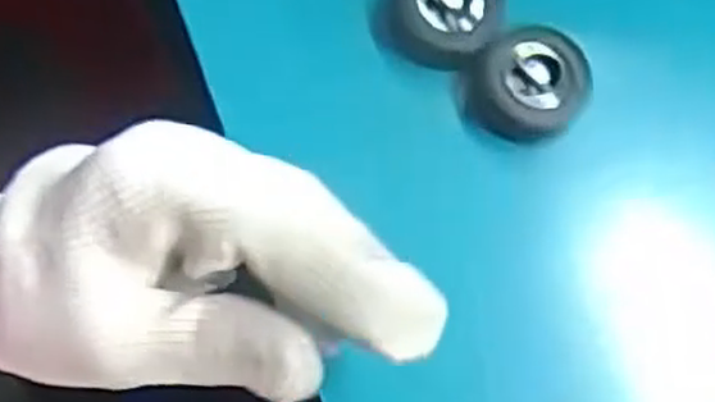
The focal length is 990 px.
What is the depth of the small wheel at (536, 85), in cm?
33.9
